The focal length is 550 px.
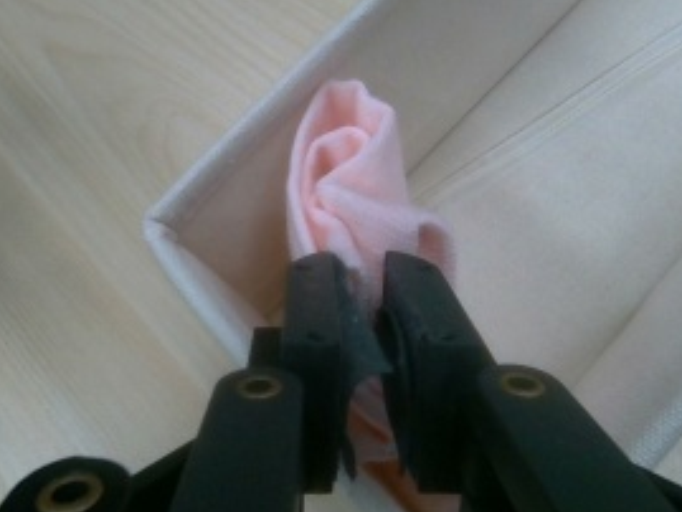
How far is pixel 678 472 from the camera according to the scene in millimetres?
181

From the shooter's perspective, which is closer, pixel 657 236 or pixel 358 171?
pixel 358 171

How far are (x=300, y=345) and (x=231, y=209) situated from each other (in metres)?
0.063

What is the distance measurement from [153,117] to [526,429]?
228 millimetres

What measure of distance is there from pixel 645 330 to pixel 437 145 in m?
0.097

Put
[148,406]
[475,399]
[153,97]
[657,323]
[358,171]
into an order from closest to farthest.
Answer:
[475,399] → [358,171] → [657,323] → [148,406] → [153,97]

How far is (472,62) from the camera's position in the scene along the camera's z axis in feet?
0.625

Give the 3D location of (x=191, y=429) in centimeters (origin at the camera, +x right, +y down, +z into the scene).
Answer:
(-5.6, 6.5, 20.2)

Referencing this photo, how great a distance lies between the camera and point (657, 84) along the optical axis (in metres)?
0.205

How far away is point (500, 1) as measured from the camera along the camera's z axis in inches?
6.98

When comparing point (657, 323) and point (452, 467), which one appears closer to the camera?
point (452, 467)

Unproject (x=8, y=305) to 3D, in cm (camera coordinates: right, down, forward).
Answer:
(-14.3, 2.1, 22.8)

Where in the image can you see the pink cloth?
[348, 168]

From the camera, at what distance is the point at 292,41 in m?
0.247

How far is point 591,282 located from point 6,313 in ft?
0.764

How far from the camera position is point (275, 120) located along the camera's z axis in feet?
0.380

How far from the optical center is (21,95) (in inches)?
10.35

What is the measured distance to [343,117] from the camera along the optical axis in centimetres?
12.6
